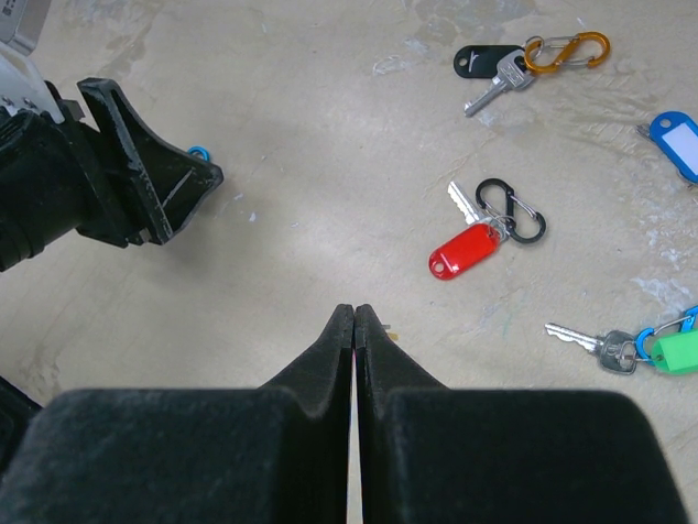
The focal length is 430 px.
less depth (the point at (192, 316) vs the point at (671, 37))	the point at (671, 37)
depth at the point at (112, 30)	40.8 centimeters
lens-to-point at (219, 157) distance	35.4 centimeters
